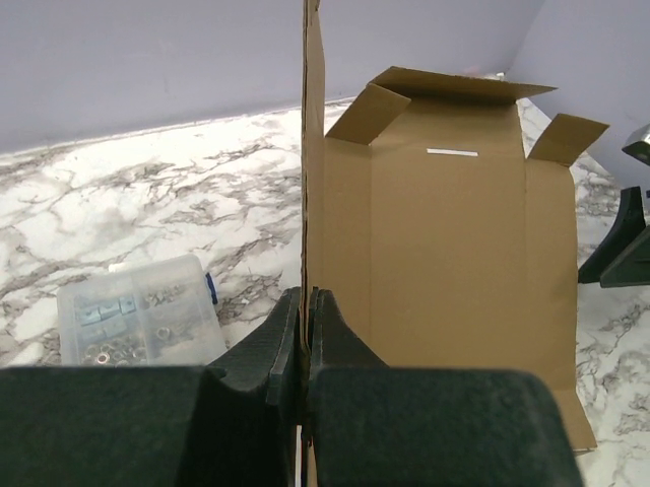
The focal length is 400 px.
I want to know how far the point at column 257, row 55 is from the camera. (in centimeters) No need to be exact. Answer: 57 centimeters.
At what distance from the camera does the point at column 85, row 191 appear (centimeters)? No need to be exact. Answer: 50 centimeters.
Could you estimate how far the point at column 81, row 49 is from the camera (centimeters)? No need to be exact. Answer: 47 centimeters.
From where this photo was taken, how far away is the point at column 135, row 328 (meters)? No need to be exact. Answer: 0.40 meters.
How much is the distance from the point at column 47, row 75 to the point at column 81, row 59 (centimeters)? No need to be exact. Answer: 5 centimeters.
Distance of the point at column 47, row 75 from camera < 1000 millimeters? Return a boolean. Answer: True
